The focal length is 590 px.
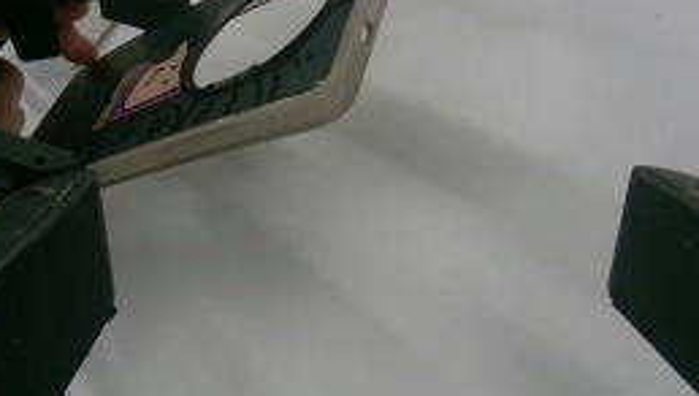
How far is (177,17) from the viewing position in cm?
21.9

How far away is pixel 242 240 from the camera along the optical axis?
0.818 feet

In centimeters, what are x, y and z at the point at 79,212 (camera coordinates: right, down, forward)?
(-4.0, 0.2, 8.6)

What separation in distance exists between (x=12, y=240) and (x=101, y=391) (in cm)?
20.6

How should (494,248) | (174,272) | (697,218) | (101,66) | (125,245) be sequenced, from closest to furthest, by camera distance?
1. (697,218)
2. (494,248)
3. (101,66)
4. (174,272)
5. (125,245)

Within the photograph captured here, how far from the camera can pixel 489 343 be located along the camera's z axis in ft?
0.58

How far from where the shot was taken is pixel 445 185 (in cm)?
21.2

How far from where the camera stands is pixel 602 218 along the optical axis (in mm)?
179

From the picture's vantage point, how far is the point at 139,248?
282mm

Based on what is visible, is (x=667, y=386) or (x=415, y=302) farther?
(x=415, y=302)

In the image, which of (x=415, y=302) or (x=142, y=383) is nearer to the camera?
(x=415, y=302)

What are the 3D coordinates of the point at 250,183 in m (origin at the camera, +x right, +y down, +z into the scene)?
(-0.045, -0.007, 0.263)

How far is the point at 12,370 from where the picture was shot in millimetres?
68

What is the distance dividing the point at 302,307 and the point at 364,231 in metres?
0.04

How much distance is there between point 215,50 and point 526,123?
190 mm

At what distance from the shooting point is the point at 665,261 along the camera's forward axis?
90 millimetres

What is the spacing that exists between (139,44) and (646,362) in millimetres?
201
